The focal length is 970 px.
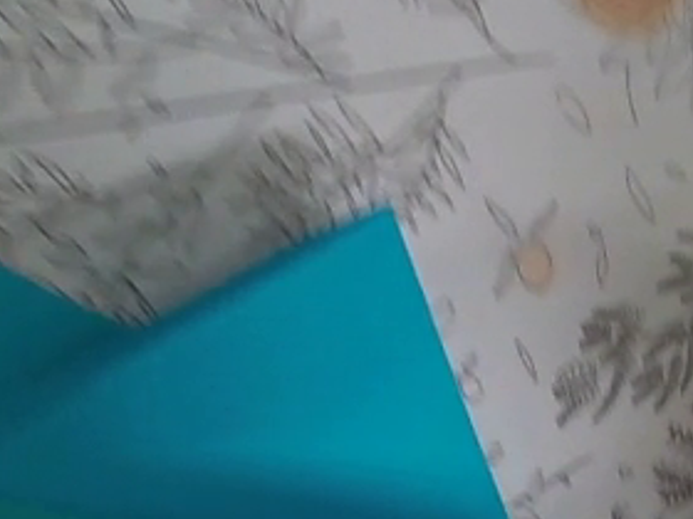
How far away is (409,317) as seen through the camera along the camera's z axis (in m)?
0.160

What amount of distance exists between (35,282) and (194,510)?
1.53 inches

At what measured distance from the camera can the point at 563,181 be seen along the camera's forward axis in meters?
0.192

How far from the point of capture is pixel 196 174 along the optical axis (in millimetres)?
152

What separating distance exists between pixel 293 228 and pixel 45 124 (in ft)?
0.130

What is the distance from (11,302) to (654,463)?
0.435 ft

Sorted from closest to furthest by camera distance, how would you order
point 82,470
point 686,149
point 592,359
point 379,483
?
point 82,470 → point 379,483 → point 592,359 → point 686,149

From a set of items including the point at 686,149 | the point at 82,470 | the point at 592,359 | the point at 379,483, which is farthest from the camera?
the point at 686,149

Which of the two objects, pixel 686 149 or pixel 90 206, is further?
pixel 686 149

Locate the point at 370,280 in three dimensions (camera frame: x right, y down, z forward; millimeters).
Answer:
(4, 4, 156)

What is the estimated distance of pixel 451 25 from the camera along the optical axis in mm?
181

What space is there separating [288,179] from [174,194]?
1.9 cm

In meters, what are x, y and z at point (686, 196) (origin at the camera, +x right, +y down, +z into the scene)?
(0.076, -0.014, 0.212)

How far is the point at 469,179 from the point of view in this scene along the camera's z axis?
7.07 inches

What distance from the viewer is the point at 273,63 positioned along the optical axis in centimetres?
16.1

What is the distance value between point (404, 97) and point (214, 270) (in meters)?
0.048

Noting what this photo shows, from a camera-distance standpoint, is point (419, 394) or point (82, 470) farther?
point (419, 394)

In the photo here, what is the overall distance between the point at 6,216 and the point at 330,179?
5.1 centimetres

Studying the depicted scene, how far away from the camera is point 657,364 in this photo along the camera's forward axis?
202 mm

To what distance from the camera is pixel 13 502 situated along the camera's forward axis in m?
0.127

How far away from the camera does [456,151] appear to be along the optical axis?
0.178 meters

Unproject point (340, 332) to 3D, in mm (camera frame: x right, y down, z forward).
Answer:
(-1, 12, 153)
